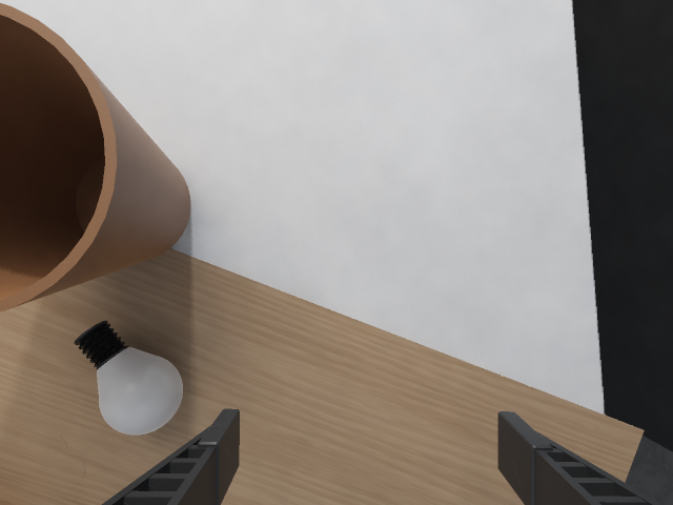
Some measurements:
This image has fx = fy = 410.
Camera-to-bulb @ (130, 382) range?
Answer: 7.1 in
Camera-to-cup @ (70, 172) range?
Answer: 7.8 in
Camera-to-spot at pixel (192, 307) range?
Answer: 8.4 in
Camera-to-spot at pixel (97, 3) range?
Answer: 8.4 in
